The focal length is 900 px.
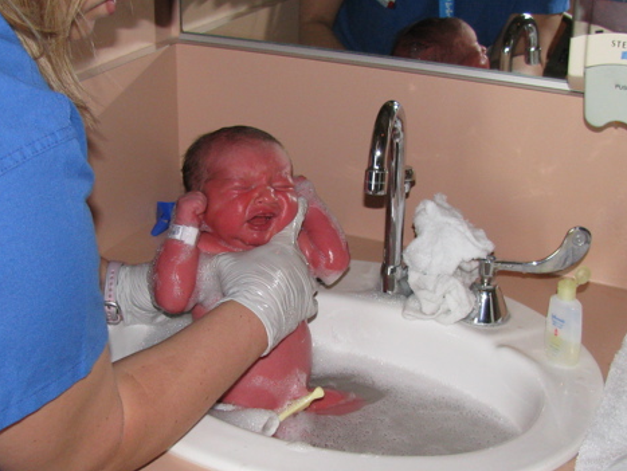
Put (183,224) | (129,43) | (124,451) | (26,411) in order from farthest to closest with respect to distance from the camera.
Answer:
(129,43), (183,224), (124,451), (26,411)

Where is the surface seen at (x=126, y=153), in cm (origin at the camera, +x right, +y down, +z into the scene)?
(-32, -14, 154)

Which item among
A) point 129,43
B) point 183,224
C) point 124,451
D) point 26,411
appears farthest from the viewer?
point 129,43

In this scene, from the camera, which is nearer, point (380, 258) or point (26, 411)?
point (26, 411)

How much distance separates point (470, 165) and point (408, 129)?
0.12 meters

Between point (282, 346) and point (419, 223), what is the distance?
27 cm

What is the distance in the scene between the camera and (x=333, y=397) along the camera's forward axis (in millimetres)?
1331

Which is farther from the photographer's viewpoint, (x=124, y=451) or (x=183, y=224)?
(x=183, y=224)

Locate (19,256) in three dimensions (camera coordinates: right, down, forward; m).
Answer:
(-0.22, 0.02, 0.67)

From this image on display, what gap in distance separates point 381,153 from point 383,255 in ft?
0.91

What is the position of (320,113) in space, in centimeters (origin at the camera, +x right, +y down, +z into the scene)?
(1, -21, 154)

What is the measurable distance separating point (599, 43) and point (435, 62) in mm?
267

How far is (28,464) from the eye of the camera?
2.53ft

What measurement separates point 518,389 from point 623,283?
0.30 metres

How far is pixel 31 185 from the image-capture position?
2.24 feet

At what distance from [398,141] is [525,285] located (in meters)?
0.36

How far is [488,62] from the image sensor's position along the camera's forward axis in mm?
1412

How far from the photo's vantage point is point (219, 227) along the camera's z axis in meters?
1.34

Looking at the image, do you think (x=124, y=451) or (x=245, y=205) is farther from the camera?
(x=245, y=205)

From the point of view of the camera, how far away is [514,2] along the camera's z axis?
4.58ft

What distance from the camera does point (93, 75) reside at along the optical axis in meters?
1.42

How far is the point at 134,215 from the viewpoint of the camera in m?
1.60

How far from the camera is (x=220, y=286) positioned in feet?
4.27
